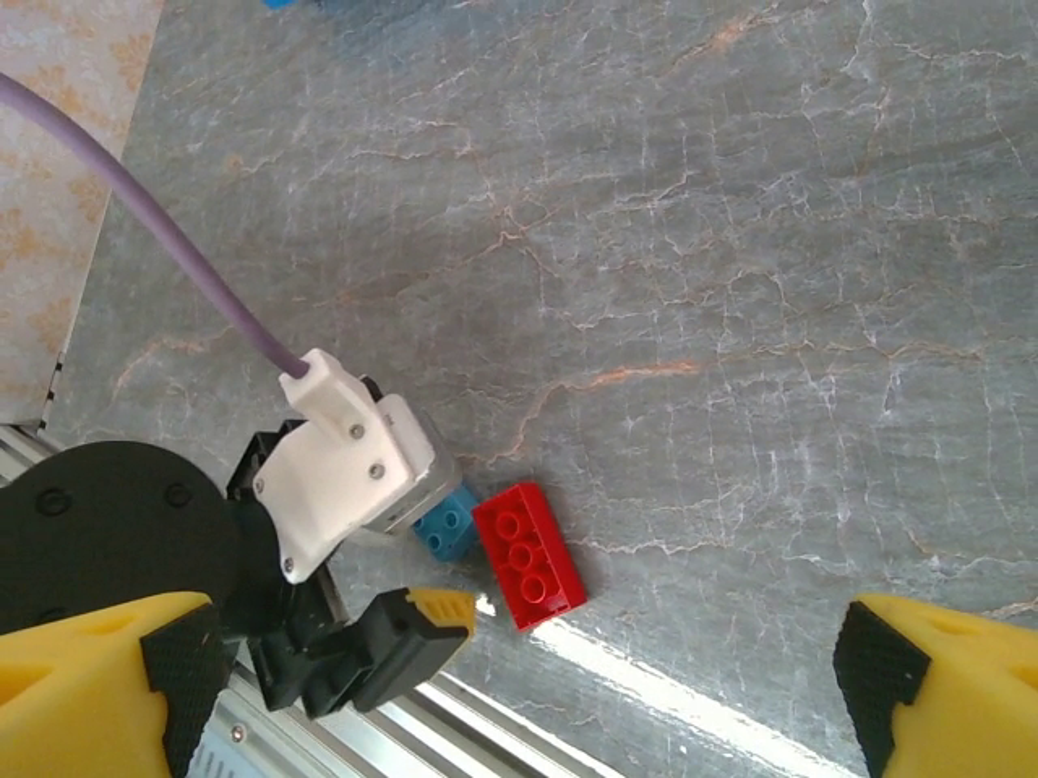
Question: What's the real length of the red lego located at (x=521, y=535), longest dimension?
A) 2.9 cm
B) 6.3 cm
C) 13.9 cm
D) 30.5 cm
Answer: B

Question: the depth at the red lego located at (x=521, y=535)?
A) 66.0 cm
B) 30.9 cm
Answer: B

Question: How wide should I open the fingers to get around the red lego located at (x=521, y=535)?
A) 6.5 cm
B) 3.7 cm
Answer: B

